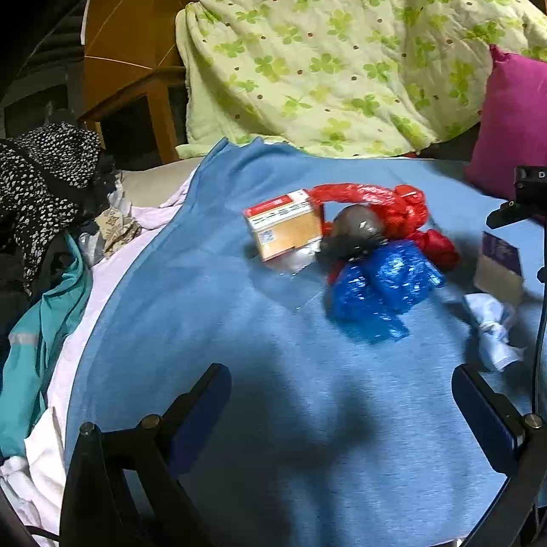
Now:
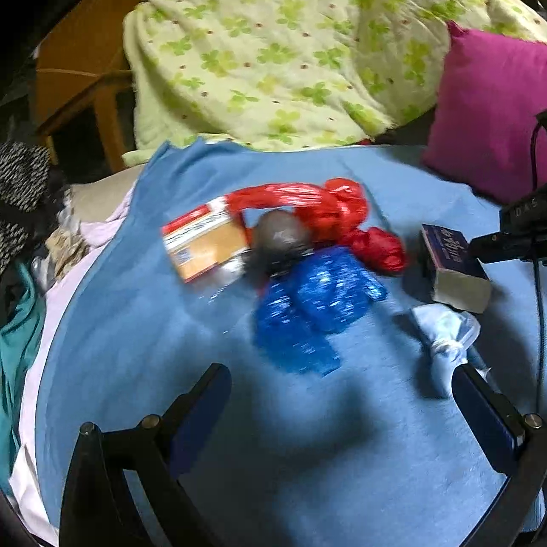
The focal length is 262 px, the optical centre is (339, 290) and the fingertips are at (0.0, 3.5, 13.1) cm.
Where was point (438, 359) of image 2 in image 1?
[485, 337]
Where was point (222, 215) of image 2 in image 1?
[305, 205]
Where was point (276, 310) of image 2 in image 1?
[354, 287]
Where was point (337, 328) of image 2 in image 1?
[402, 308]
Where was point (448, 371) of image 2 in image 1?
[494, 345]
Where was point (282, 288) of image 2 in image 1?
[359, 270]
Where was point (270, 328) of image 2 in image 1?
[347, 304]
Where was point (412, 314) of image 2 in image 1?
[464, 300]
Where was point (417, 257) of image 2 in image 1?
[465, 258]
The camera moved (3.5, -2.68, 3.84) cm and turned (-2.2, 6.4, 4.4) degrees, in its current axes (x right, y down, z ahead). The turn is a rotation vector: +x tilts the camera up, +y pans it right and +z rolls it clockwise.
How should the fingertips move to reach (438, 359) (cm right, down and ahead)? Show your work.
Match in image 1: (485, 337)
Lens distortion: significant, but it mostly cancels in the depth
Corrected for the turn = (485, 337) rotated by (2.2, -6.4, -4.4) degrees = (451, 315)
Shift in y = 315 - 359 = -44 px
Pixels from centre = 315 - 290 = 25 px
Depth = (focal length * move down - pixels from centre * move ahead) / shift = (262 * (-2.68) - 25 * 3.84) / (-44) = (-702.16 - 96) / (-44) = -798.16 / (-44) = 18.1 cm
Right of the camera ≈ 7.4 cm
Down from the camera ≈ 5.2 cm
Offset = (right, down, depth) - fingertips = (7.4, 5.2, 18.1) - (0.0, 3.5, 13.1) = (7.4, 1.7, 5.0) cm
Is that point where the fingertips would close? no
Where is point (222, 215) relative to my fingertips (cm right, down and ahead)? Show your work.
Match in image 1: (305, 205)
Lens distortion: too large to triangulate
Depth ≈ 21.9 cm
Right of the camera ≈ -10.9 cm
Down from the camera ≈ -7.0 cm
Offset = (right, down, depth) - fingertips = (-10.9, -7.0, 21.9) - (0.0, 3.5, 13.1) = (-10.9, -10.5, 8.8) cm
Is that point where the fingertips would close? no
